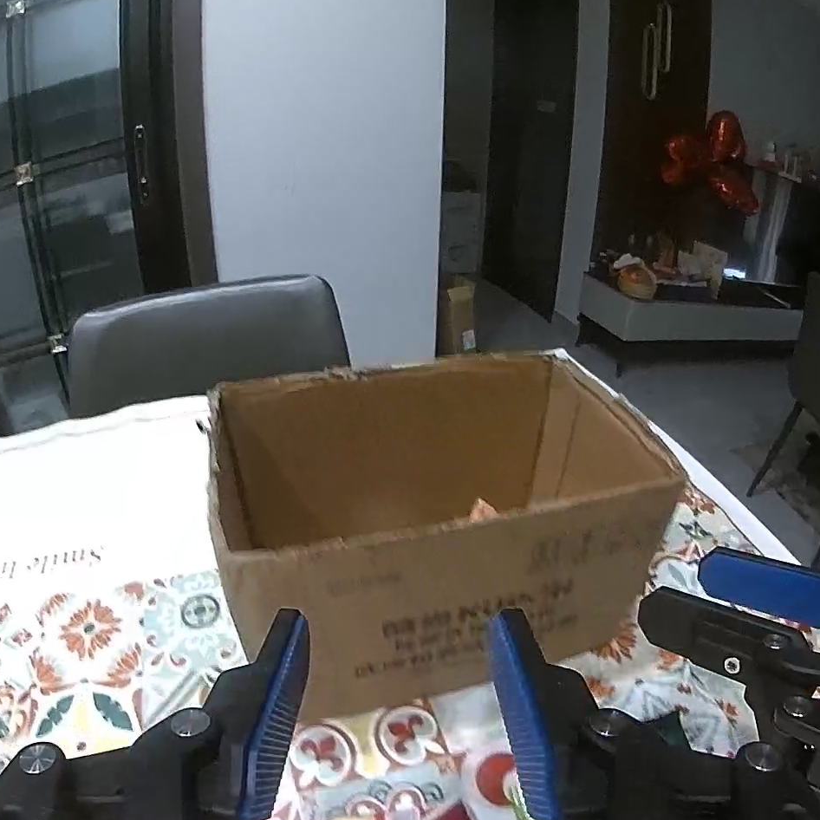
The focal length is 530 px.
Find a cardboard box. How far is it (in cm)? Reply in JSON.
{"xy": [345, 483], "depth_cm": 36.8}
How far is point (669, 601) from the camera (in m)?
0.139
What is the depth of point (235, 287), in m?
0.639
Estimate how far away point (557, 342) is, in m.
2.565
